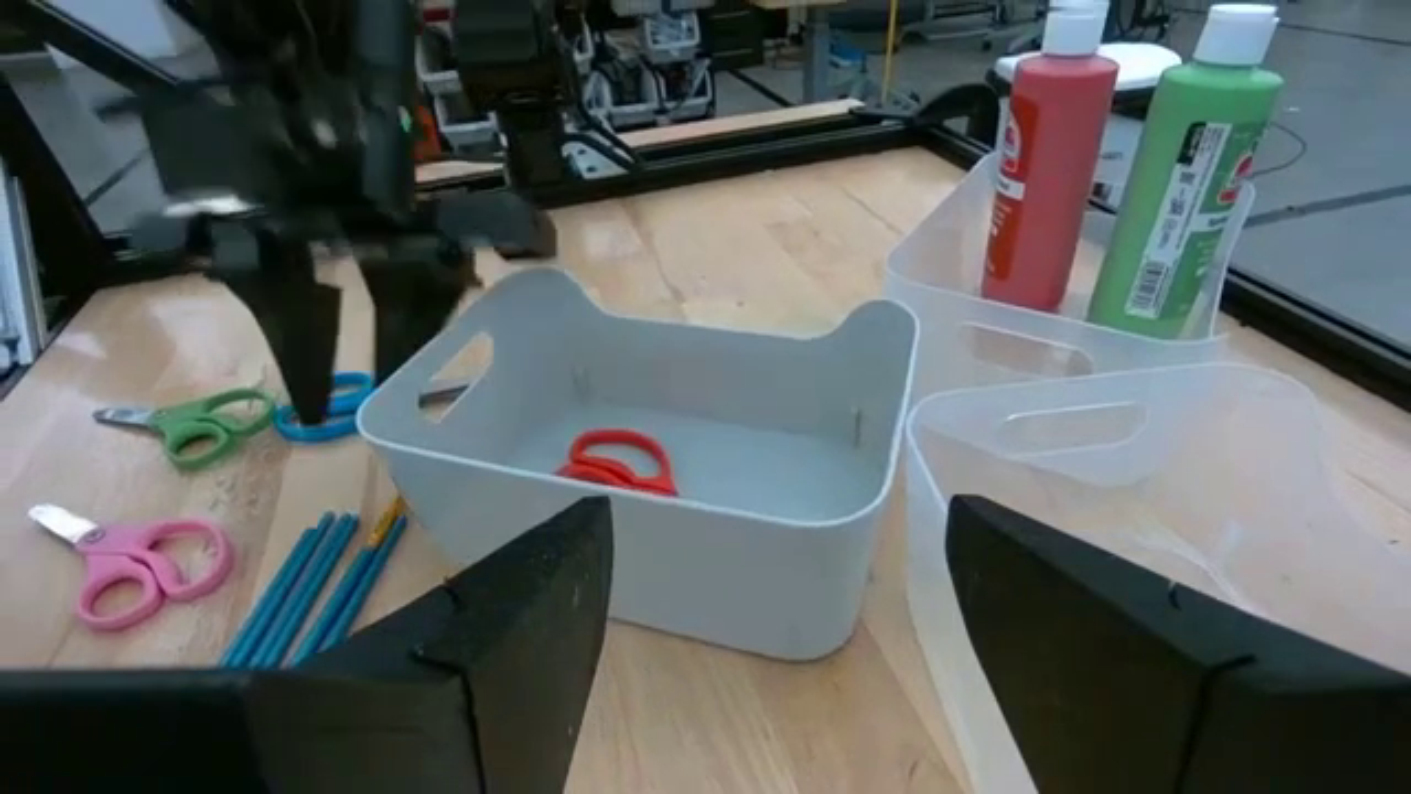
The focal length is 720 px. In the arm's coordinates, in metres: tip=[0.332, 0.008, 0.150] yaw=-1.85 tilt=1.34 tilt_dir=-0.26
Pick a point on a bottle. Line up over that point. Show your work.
Bottle: pixel (1213, 102)
Where the gripper would land: below the image
Offset right in the image ≈ 0.217 m
Offset up in the image ≈ 0.260 m
Image right, in the arm's axes = (cos(yaw), sin(yaw)) = (cos(-1.85), sin(-1.85)) = (-0.276, -0.961)
Image up, in the arm's axes = (-sin(yaw), cos(yaw)) = (0.961, -0.276)
Move = offset right × image right + offset up × image up = 0.217 × (-0.276, -0.961) + 0.260 × (0.961, -0.276) = (0.190, -0.280) m
New position = tip + move = (0.332, 0.008) + (0.190, -0.280) = (0.522, -0.272) m
Length of the move = √(0.190² + (-0.280)²) = 0.338 m
Lined up before moving (within 0.02 m)? 0.338 ≥ 0.02, so no
